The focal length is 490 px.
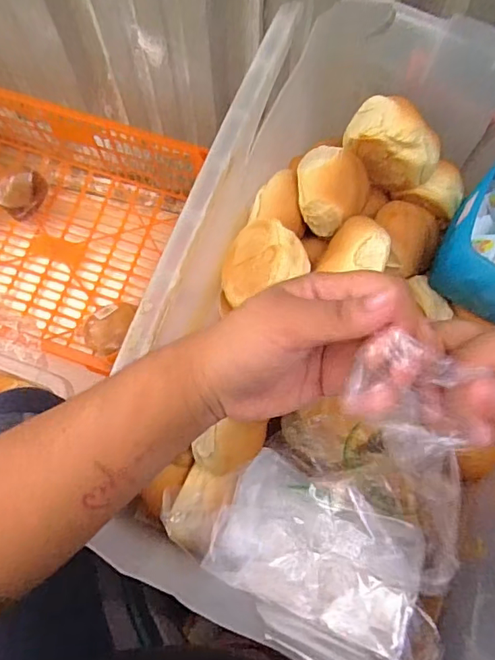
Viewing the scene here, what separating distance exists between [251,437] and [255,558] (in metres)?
0.113

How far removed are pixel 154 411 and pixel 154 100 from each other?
60.8cm

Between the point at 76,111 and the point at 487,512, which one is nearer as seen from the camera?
the point at 487,512

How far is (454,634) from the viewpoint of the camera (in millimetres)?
347

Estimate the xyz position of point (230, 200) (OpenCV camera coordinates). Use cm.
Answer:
(-1.4, -10.4, 38.8)

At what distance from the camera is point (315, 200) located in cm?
40.7

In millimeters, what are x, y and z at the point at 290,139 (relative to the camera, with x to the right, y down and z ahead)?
(42, -183, 466)

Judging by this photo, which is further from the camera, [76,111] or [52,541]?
[76,111]

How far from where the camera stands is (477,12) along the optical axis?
0.483m

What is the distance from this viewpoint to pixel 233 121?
14.33 inches

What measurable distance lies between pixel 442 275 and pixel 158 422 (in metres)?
0.311

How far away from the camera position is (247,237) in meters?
0.405

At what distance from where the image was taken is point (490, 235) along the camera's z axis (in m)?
0.414

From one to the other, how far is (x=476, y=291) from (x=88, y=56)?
1.997ft

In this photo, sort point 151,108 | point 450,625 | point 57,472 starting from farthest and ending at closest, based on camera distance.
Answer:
1. point 151,108
2. point 450,625
3. point 57,472

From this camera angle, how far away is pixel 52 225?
2.507 feet

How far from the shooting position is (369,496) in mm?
357

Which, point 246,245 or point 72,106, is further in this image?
point 72,106

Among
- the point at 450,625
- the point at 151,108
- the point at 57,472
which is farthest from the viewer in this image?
the point at 151,108

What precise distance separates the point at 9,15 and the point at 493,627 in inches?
32.60

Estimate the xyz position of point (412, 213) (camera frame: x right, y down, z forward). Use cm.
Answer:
(14.3, -10.1, 42.3)

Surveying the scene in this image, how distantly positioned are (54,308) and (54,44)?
363mm

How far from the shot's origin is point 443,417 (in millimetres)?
221
